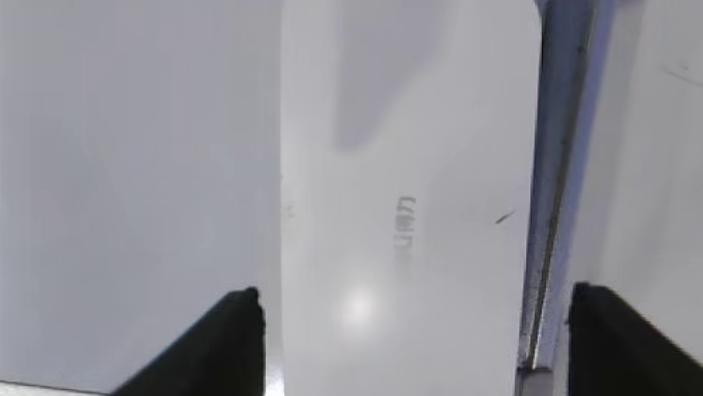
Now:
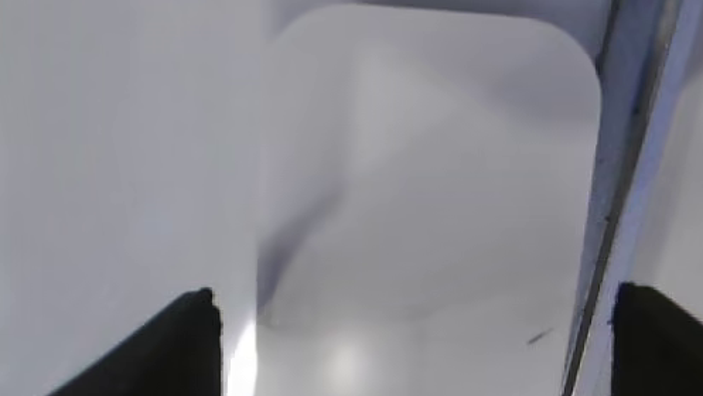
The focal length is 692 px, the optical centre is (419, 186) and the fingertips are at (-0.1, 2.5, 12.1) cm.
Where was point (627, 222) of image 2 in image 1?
[578, 148]
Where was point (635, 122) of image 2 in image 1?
[580, 59]
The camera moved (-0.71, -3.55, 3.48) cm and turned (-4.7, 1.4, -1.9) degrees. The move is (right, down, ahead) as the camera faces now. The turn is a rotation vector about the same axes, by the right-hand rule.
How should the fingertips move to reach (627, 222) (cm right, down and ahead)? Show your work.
Match in image 1: (578, 148)
Lens distortion: small
With the camera's turn undone = (578, 148) rotated by (4.7, -1.4, 1.9) degrees = (564, 96)
Parallax in y = 96 - 222 = -126 px
Pixels from centre = 96 - 186 = -90 px
Depth = (focal length * move down - pixels from centre * move ahead) / parallax = (692 * (-3.55) - (-90) * 3.48) / (-126) = (-2456.6 - (-313.2)) / (-126) = -2143.4 / (-126) = 17.0 cm
Right of the camera = (x - centre x) * depth / focal length = (627 - 419) * 17.0 / 692 = 5.1 cm
Down from the camera = (y - centre y) * depth / focal length = (222 - 186) * 17.0 / 692 = 0.9 cm
Offset = (right, down, depth) - fingertips = (5.1, 0.9, 17.0) - (-0.1, 2.5, 12.1) = (5.2, -1.6, 4.9) cm
Between the fingers? no
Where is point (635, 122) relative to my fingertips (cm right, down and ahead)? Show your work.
Match in image 1: (580, 59)
Lens distortion: small
With the camera's turn undone = (580, 59) rotated by (4.7, -1.4, 1.9) degrees = (570, 5)
Parallax in y = 5 - 122 = -117 px
Pixels from centre = 5 - 186 = -181 px
Depth = (focal length * move down - pixels from centre * move ahead) / parallax = (692 * (-3.55) - (-181) * 3.48) / (-117) = (-2456.6 - (-629.88)) / (-117) = -1826.72 / (-117) = 15.6 cm
Right of the camera = (x - centre x) * depth / focal length = (635 - 419) * 15.6 / 692 = 4.9 cm
Down from the camera = (y - centre y) * depth / focal length = (122 - 186) * 15.6 / 692 = -1.4 cm
Offset = (right, down, depth) - fingertips = (4.9, -1.4, 15.6) - (-0.1, 2.5, 12.1) = (5.0, -3.9, 3.5) cm
Between the fingers? no
